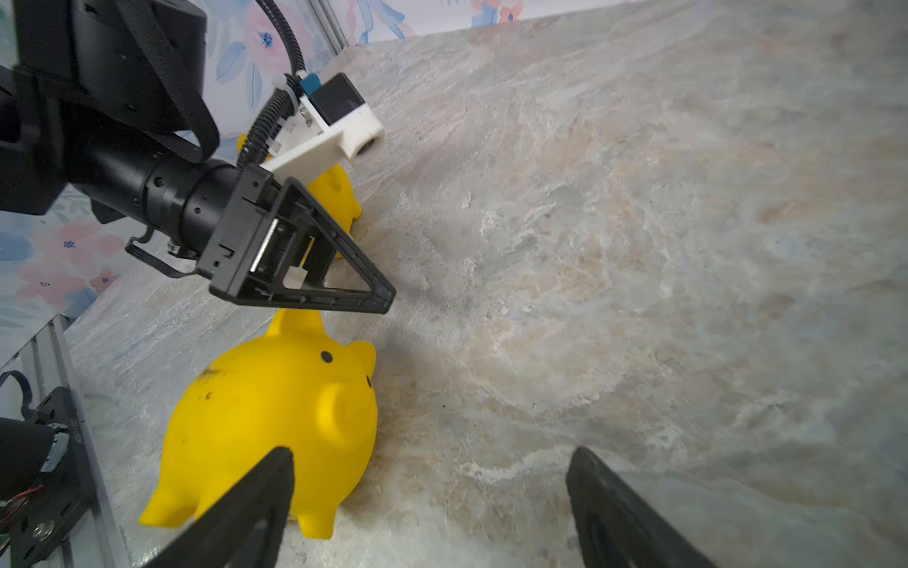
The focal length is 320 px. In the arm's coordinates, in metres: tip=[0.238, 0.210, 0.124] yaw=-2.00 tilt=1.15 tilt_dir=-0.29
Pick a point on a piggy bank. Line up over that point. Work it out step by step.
Piggy bank: at (285, 391)
Where the gripper would land: (497, 507)
Error right in the picture ≈ -0.085 m
Error up in the picture ≈ 0.039 m
Picture right, in the arm's axes = (cos(yaw), sin(yaw)) = (cos(-2.00), sin(-2.00)) = (-0.416, -0.909)
Picture up, in the arm's axes = (-sin(yaw), cos(yaw)) = (0.909, -0.416)
Move = error right × picture right + error up × picture up = -0.085 × (-0.416, -0.909) + 0.039 × (0.909, -0.416) = (0.071, 0.061) m
Target = tip + move = (0.238, 0.210) + (0.071, 0.061) = (0.309, 0.271) m
Length of the move = √(0.071² + 0.061²) = 0.094 m
Lined up already (within 0.02 m)? 0.094 ≥ 0.02, so no
